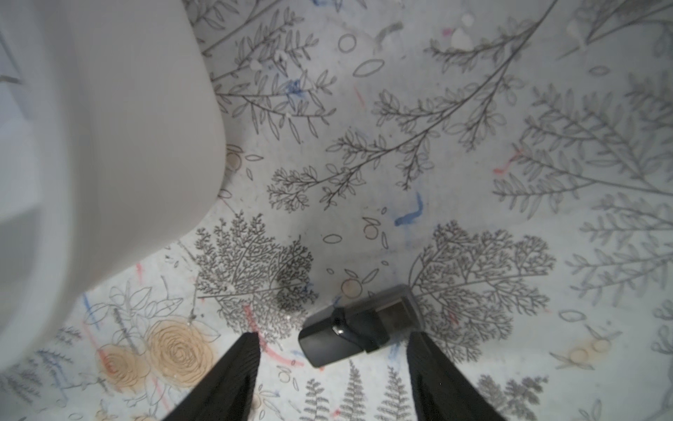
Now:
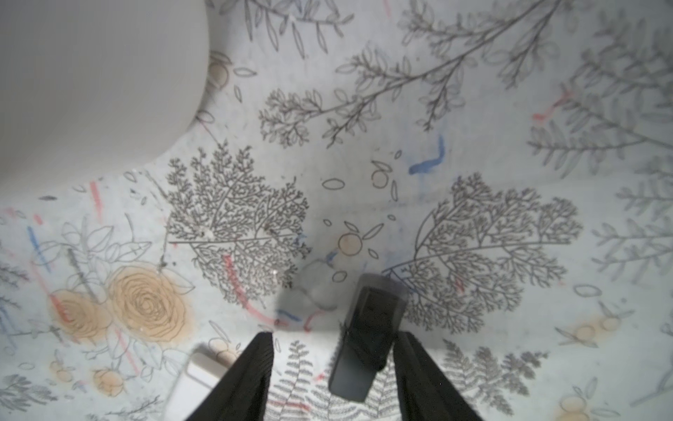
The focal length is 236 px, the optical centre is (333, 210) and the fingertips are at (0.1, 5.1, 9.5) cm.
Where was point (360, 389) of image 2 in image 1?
out of view
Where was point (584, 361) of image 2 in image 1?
[584, 384]
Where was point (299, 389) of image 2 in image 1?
out of view
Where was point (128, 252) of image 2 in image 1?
[164, 308]
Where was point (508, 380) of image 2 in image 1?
[514, 407]
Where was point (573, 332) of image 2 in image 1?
[567, 355]
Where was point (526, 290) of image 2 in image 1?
[515, 319]
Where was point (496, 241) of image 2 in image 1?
[479, 276]
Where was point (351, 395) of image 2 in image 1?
out of view
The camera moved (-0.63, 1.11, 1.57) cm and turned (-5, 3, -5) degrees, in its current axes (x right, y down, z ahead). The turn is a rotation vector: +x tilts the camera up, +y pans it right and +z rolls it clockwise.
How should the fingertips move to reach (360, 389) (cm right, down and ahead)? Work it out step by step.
Match in image 1: out of view, so can't triangulate
Depth ≈ 9.9 cm
Right of the camera ≈ 1.1 cm
Down from the camera ≈ 7.0 cm
From the fingertips = (right, down, depth) - fingertips = (1.1, 7.0, 9.9) - (0.1, 5.1, 9.5) = (1.0, 1.9, 0.4) cm
Between the fingers? no
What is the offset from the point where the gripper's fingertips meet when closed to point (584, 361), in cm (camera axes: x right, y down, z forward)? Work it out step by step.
Match in image 1: (584, 384)
Lens distortion: small
Without the rotation = (584, 384) rotated by (5, -3, 5) degrees = (532, 365)
Disparity in x = 532 - 584 = -52 px
Pixels from centre = 532 - 333 = 199 px
Depth = (focal length · move right - pixels from centre · move ahead) / disparity = (236 · (-0.63) - 199 · 1.57) / (-52) = (-148.68 - 312.43) / (-52) = -461.11 / (-52) = 8.9 cm
Right of the camera ≈ 9.5 cm
Down from the camera ≈ 5.3 cm
From the fingertips = (right, down, depth) - fingertips = (9.5, 5.3, 8.9) - (0.1, 5.1, 9.5) = (9.4, 0.2, -0.6) cm
Between the fingers? no
